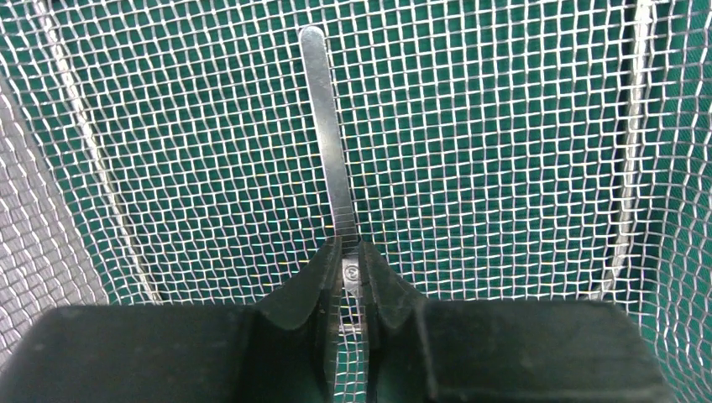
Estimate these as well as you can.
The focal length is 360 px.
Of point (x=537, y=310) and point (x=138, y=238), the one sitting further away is point (x=138, y=238).
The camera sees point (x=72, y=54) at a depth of 14.1 cm.
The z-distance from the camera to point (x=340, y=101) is 14.2 cm.
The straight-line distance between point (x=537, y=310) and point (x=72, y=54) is 18.1 cm.
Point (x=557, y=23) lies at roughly 12.4 cm from the camera.
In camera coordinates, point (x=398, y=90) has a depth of 13.9 cm.
